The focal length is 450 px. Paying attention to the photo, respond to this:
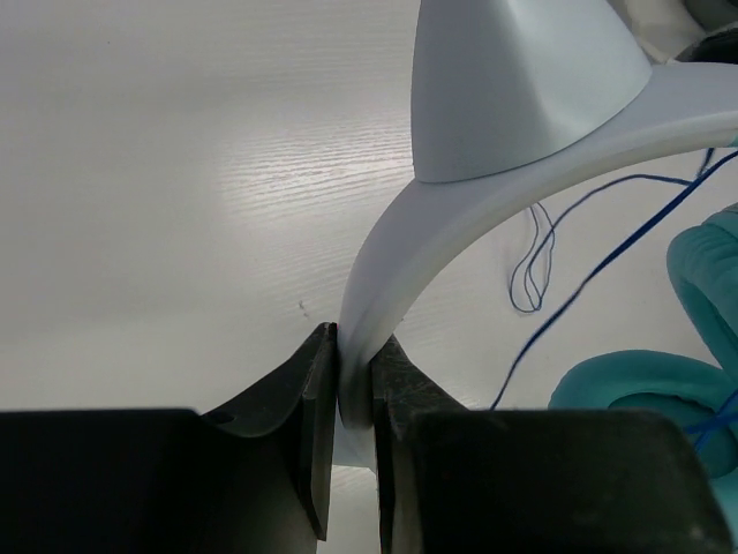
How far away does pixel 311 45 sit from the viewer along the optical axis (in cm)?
33.8

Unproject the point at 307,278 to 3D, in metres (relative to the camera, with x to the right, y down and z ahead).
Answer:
(-0.047, -0.003, 0.325)

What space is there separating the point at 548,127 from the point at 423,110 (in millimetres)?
26

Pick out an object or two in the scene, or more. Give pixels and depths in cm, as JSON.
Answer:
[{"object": "headband", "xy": [461, 219], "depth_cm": 8.9}, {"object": "ear cups", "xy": [646, 392], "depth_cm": 18.1}]

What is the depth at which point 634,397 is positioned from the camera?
181 millimetres

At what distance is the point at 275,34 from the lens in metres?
0.329

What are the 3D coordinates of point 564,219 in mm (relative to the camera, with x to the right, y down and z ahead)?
(171, -57, 400)

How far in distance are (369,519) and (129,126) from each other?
32.0 centimetres

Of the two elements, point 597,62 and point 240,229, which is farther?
point 240,229

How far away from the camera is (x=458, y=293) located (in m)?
0.362

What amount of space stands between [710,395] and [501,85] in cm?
16.2

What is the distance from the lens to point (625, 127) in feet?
0.256

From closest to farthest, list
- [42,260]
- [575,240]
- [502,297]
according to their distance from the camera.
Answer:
[42,260]
[502,297]
[575,240]

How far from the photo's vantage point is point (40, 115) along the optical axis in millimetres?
279

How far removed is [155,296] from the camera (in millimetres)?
293

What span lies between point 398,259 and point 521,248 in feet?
1.015

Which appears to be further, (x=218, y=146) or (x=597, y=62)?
(x=218, y=146)

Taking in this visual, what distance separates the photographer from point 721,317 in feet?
0.425
